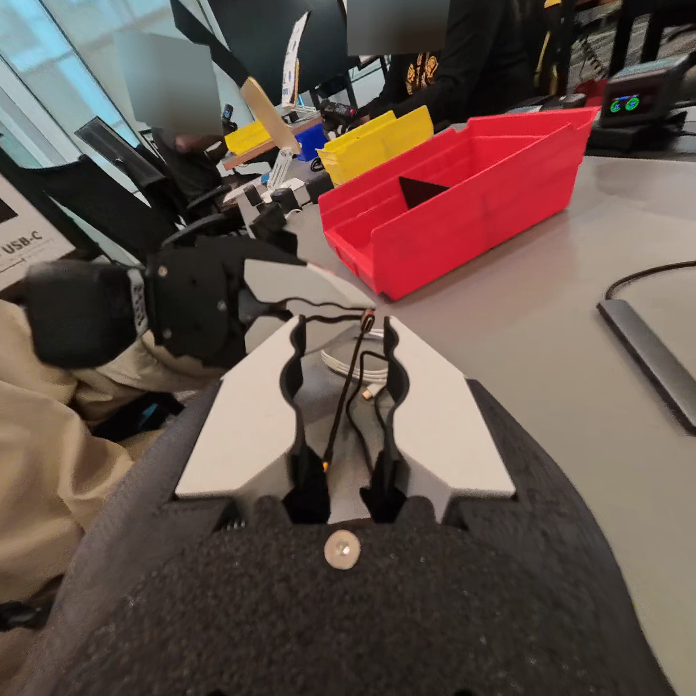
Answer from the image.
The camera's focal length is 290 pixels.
From the camera's viewpoint, the farther of the spot at pixel (350, 353) and the hub at pixel (647, 350) is the spot at pixel (350, 353).
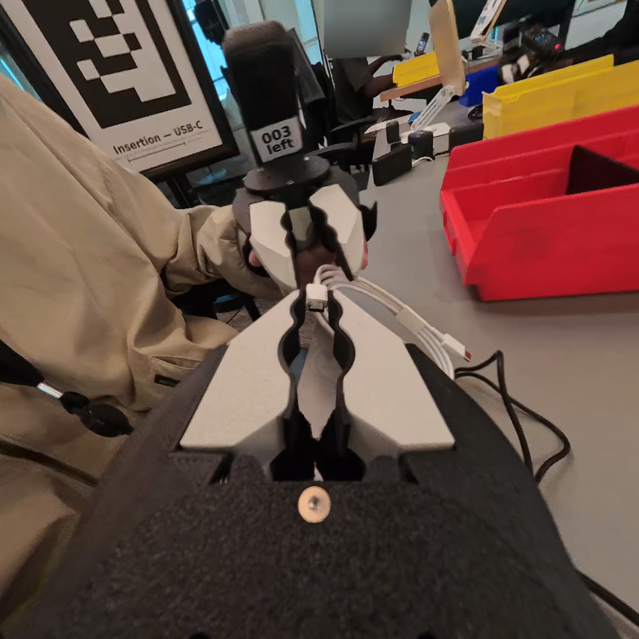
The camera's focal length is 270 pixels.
From the camera's viewpoint, the farther of the red bin at pixel (535, 224) and the white plug at pixel (316, 299) is the red bin.
